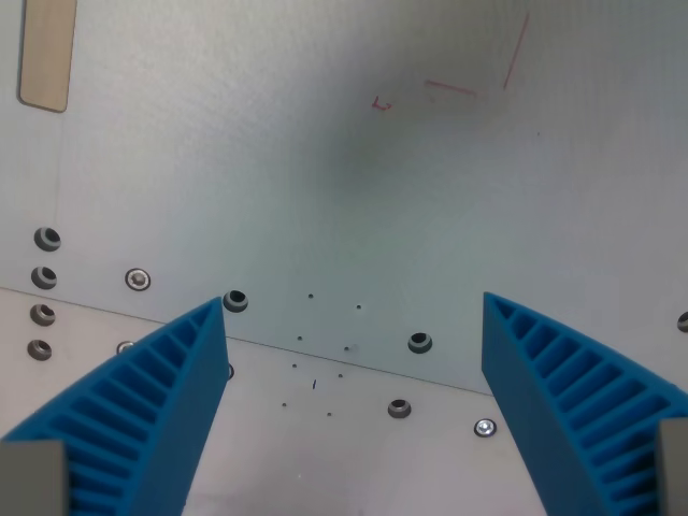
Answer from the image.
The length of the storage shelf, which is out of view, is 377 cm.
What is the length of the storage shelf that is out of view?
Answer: The storage shelf is 377 cm long.
What's the range from the camera to the spot located at <323, 161> (cm)?
Answer: 43.6 cm
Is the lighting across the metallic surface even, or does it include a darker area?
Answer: The lighting is uneven, with a darker shadowed area near the upper centre of the surface.
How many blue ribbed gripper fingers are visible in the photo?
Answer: Two
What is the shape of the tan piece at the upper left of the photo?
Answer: Rectangular
